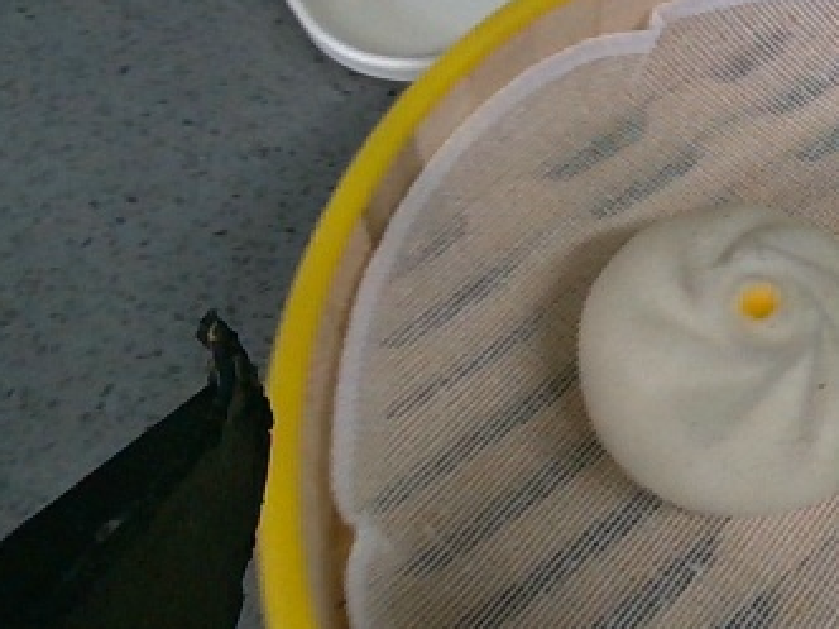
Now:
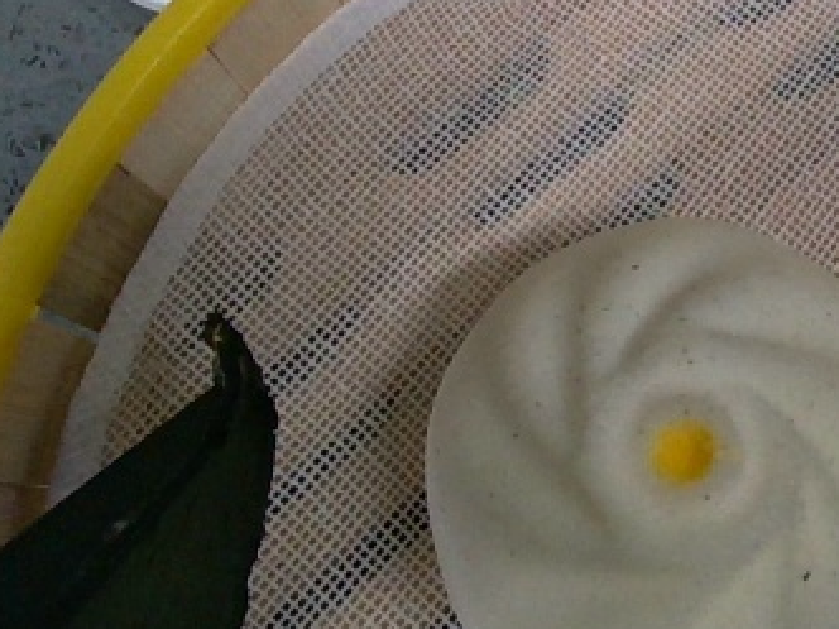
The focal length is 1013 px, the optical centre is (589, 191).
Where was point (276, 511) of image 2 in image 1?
[462, 376]
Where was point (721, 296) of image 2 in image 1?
[773, 237]
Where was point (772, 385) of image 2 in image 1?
[803, 281]
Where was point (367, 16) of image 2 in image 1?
[552, 71]
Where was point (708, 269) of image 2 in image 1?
[765, 223]
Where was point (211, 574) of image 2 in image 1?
on the gripper
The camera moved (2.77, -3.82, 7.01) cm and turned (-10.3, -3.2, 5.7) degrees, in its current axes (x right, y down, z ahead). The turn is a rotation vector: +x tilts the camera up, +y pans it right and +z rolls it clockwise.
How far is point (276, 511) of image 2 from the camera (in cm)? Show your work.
Match in image 1: (462, 376)
Lens distortion: small
Without the rotation = (462, 376) rotated by (10.3, 3.2, -5.7) degrees = (530, 200)
Disparity in y = 200 - 511 = -311 px
Pixels from centre = 200 - 191 = 9 px
Depth = (focal length * move down - pixels from centre * move ahead) / disparity = (1013 * (-3.82) - 9 * 7.01) / (-311) = (-3869.66 - 63.09) / (-311) = -3932.75 / (-311) = 12.6 cm
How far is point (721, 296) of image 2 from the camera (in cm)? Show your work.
Match in image 1: (773, 237)
Lens distortion: small
Without the rotation = (773, 237) rotated by (10.3, 3.2, -5.7) degrees = (829, 32)
Disparity in y = 32 - 296 = -264 px
Pixels from centre = 32 - 191 = -159 px
Depth = (focal length * move down - pixels from centre * move ahead) / disparity = (1013 * (-3.82) - (-159) * 7.01) / (-264) = (-3869.66 - (-1114.59)) / (-264) = -2755.07 / (-264) = 10.4 cm
